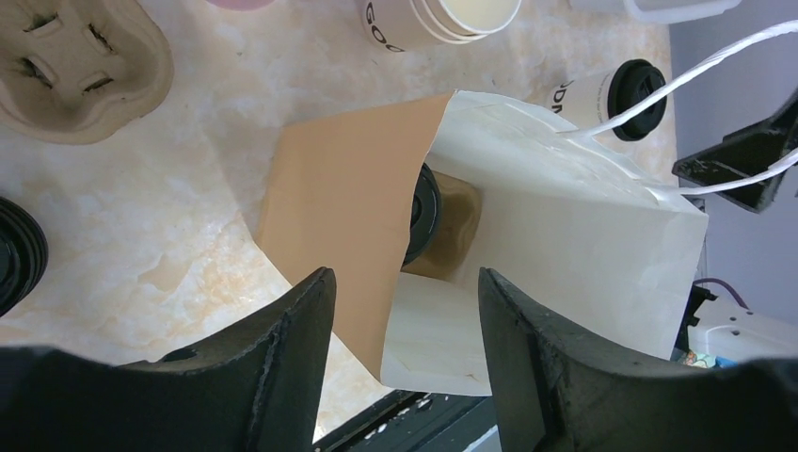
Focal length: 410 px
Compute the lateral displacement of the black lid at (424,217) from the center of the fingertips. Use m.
Right 0.014 meters.
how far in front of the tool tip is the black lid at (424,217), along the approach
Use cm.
12.0 centimeters.
